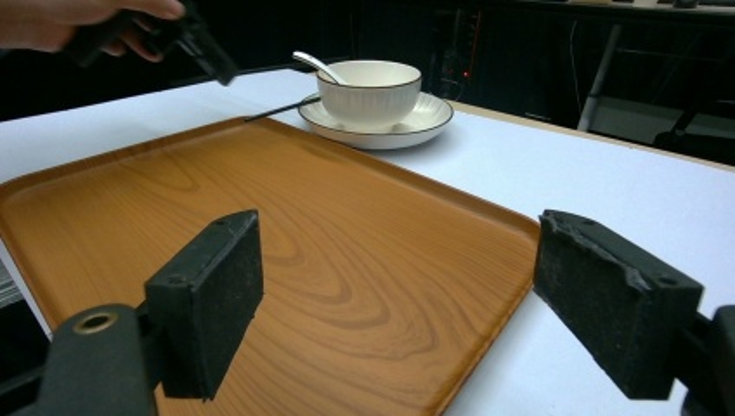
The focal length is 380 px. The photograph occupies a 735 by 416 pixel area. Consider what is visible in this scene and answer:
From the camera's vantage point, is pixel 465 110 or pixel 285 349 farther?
pixel 465 110

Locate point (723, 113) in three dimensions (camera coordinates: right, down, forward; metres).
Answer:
(1.087, -0.287, 1.143)

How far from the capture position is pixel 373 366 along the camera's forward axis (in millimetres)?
185

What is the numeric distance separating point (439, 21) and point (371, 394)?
165.1 centimetres

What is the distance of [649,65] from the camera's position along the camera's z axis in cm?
133.1

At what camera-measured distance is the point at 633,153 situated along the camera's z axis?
1.372 ft

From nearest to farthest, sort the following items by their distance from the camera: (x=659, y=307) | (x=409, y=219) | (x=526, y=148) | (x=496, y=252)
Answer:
1. (x=659, y=307)
2. (x=496, y=252)
3. (x=409, y=219)
4. (x=526, y=148)

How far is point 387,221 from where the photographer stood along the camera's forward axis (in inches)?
11.48

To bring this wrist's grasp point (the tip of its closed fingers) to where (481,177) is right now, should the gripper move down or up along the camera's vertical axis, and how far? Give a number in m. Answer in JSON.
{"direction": "up", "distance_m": 0.035}

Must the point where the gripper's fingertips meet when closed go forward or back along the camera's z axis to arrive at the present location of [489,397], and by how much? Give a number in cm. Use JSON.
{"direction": "forward", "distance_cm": 6.1}

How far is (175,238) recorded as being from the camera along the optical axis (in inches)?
10.55

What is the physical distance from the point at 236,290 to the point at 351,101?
12.55 inches

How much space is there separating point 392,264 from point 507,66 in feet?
5.161

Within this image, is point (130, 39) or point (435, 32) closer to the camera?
point (130, 39)

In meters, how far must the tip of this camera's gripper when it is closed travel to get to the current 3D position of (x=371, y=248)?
0.152

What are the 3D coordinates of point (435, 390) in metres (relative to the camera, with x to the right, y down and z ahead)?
(0.032, 0.085, 0.175)

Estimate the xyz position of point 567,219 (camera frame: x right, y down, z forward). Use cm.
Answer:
(4.8, 0.3, 8.9)

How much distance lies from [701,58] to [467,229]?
1514 mm

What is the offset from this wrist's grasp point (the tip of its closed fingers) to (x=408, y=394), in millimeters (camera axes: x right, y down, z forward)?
(10, 80, 61)

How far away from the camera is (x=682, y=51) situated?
1.278m

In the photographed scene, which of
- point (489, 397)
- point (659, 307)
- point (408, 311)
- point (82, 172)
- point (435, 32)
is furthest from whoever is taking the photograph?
point (435, 32)

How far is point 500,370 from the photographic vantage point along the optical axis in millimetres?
186

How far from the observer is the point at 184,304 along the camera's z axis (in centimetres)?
6.5

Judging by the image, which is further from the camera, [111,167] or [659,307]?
[111,167]

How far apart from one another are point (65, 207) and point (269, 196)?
0.161 m

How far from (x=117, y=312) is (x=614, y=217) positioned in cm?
34.4

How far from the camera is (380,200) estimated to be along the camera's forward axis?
31.8 centimetres
